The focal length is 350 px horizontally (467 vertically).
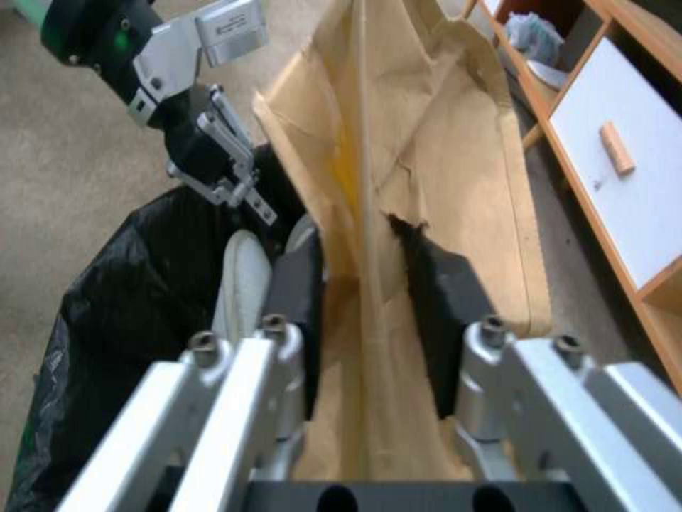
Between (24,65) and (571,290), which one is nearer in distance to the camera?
(24,65)

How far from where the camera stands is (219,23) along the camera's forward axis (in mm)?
228

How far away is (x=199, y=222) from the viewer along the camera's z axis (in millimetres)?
272

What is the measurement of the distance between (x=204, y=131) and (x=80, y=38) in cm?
7.6

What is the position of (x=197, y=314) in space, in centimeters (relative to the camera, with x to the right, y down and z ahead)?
(-11.6, 3.5, 28.3)

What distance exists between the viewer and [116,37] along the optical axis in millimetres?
211

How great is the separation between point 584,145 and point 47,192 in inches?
43.42

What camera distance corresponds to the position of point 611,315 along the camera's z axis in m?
0.890

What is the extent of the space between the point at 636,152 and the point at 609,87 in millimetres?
175

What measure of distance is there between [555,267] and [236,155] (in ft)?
3.055

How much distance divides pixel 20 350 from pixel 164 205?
1.069 ft

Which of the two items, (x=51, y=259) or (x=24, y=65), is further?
(x=24, y=65)

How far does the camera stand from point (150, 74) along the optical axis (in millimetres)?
217

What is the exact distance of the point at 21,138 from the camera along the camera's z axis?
568 mm

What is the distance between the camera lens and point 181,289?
0.272 metres

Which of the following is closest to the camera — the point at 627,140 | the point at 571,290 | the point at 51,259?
the point at 51,259

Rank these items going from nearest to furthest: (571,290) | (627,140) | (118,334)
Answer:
(118,334) < (627,140) < (571,290)

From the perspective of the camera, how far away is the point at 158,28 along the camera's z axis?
21.6 centimetres

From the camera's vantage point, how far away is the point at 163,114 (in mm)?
229

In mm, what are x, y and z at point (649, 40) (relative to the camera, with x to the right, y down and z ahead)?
(660, -348, 741)

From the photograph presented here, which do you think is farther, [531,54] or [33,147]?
[531,54]

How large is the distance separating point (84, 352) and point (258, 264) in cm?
12.2

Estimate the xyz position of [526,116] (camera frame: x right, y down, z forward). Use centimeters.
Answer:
(73.4, -41.8, 136.3)
